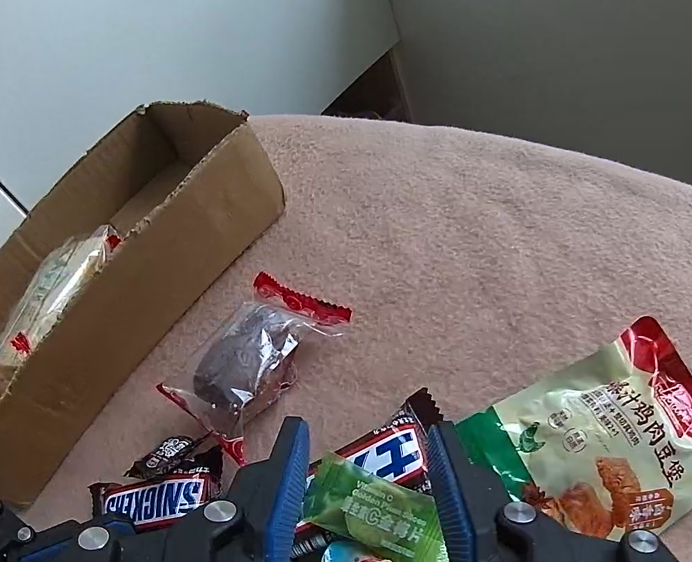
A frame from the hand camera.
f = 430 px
I'd like to know which is nearer the camera: the spot at column 606, row 432 or the spot at column 23, row 123. Answer: The spot at column 606, row 432, I think.
I'd like to know which is nearer the camera: the spot at column 604, row 337 or the spot at column 49, row 443. Answer: The spot at column 604, row 337, I think.
I'd like to know which is nearer the camera: the spot at column 453, row 405 or the spot at column 435, row 108. Answer: The spot at column 453, row 405, I think.
distance from camera to the spot at column 112, row 512? (in cm) A rough figure will do. Answer: Depth: 14 centimetres.
